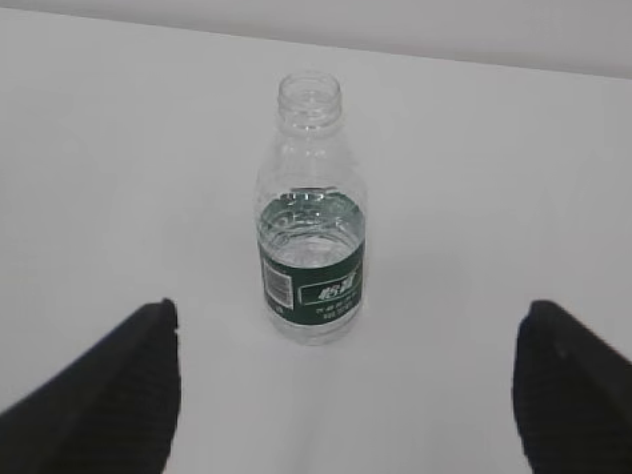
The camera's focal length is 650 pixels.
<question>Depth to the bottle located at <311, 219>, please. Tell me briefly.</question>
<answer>Roughly 329 millimetres from the viewpoint.</answer>
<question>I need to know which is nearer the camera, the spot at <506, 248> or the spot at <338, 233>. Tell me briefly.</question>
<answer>The spot at <338, 233> is closer to the camera.</answer>
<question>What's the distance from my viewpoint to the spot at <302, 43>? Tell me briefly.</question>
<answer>About 617 millimetres from the camera.</answer>
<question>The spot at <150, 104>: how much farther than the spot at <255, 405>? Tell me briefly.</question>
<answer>Something like 179 millimetres.</answer>
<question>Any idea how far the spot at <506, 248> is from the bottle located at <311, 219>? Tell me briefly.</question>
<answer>I'd say 181 millimetres.</answer>
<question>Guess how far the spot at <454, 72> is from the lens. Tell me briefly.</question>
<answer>Maybe 585 millimetres.</answer>
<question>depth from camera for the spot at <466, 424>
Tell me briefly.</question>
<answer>Roughly 369 millimetres.</answer>
